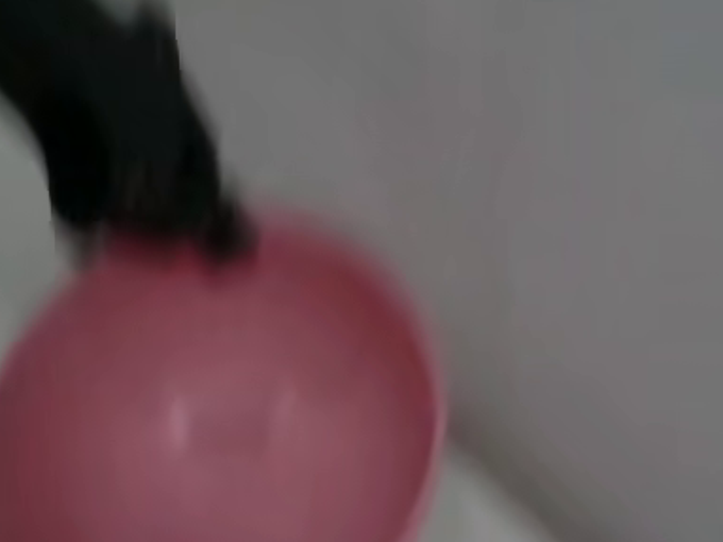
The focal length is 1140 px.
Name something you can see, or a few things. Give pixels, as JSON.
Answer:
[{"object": "bowl", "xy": [204, 446]}]

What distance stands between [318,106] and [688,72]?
0.677ft

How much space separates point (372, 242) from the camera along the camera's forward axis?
1.937 feet

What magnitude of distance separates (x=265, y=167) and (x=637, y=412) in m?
0.246

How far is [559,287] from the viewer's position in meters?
0.513

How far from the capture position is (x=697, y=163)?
43.9 centimetres

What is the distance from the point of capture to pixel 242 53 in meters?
0.604

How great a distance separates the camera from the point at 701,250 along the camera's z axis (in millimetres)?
452

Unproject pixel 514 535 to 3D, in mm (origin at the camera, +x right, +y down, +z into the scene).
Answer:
(71, 124, 535)

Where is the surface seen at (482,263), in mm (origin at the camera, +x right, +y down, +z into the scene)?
(57, -3, 542)

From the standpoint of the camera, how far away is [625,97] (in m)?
0.449

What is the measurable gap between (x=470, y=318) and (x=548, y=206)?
86mm

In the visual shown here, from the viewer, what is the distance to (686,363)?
478 mm

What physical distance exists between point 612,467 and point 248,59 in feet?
0.907

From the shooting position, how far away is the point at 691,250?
1.496 ft
